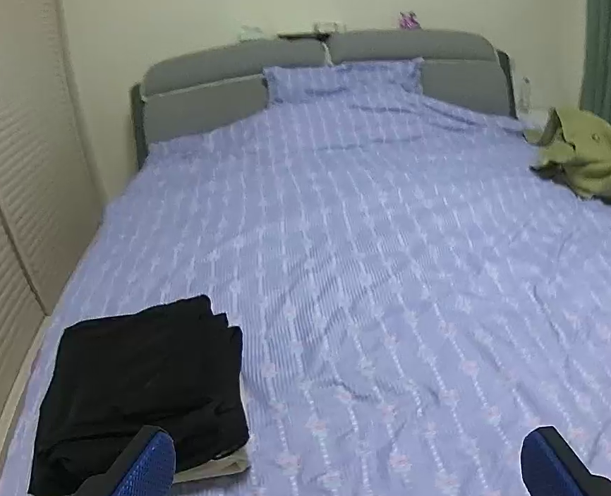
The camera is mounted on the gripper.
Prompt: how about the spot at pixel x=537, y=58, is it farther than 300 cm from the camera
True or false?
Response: False

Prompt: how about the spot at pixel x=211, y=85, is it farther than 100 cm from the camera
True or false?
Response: True

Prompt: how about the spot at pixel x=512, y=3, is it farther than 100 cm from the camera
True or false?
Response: True

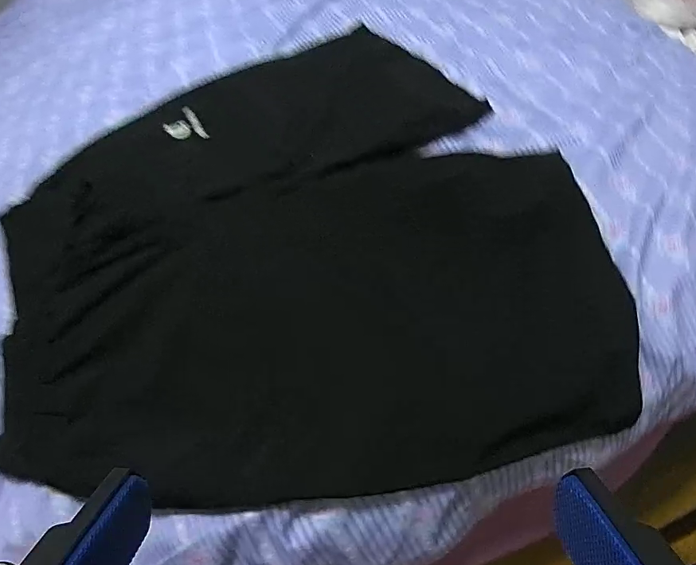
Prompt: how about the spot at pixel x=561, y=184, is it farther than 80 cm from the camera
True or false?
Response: False

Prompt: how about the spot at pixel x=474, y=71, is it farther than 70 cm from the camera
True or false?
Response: False

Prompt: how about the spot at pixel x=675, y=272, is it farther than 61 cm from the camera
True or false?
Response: False

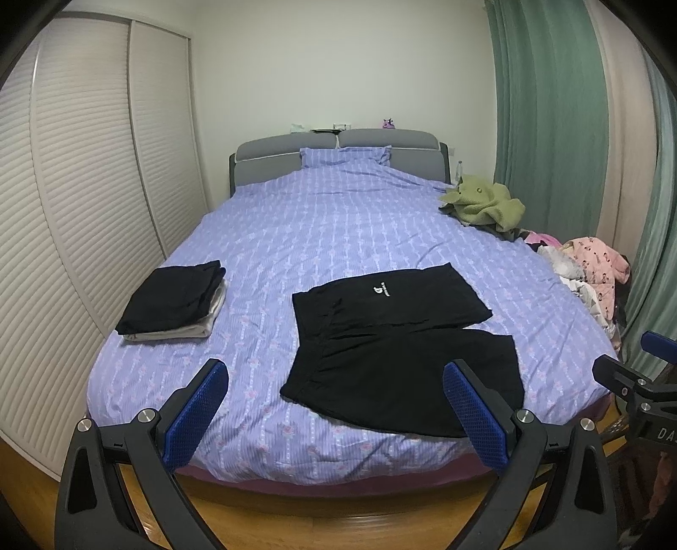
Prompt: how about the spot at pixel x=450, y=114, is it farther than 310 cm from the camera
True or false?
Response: False

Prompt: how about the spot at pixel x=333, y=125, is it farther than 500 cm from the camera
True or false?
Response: False

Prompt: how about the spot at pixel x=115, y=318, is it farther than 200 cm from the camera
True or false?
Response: False

